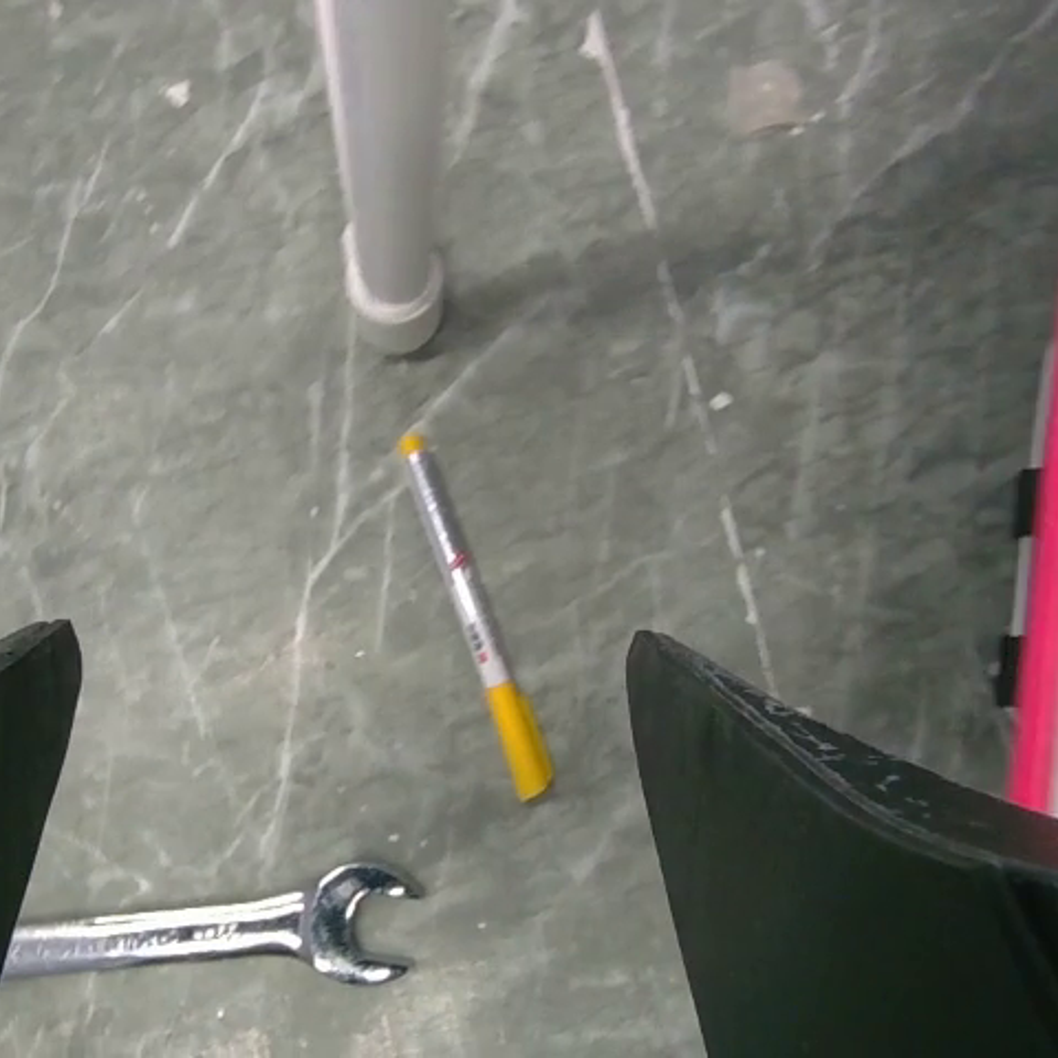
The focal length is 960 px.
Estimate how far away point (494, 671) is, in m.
0.351
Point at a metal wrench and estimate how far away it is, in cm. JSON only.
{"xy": [298, 924], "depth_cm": 34.3}
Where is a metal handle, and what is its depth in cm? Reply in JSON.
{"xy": [71, 946], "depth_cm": 34.5}
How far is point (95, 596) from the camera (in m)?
0.368
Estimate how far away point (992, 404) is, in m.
0.369
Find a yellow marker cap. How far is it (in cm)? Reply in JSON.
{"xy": [525, 750], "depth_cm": 34.6}
